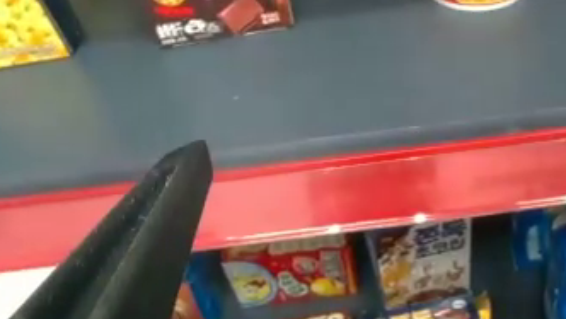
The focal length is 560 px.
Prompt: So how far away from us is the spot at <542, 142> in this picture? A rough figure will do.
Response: Estimated at 25 centimetres.

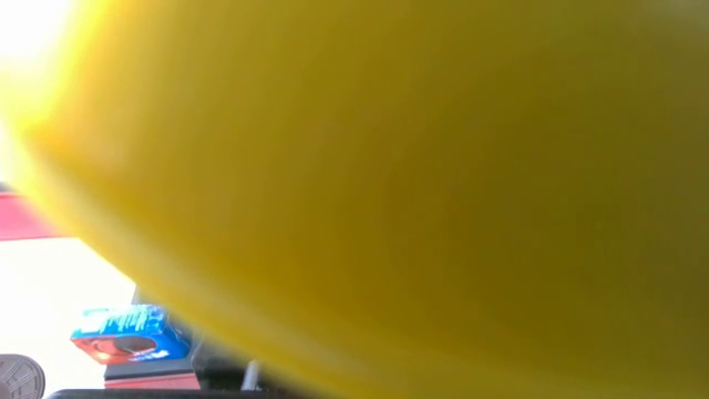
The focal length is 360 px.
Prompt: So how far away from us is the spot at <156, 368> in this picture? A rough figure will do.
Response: Estimated at 52 centimetres.

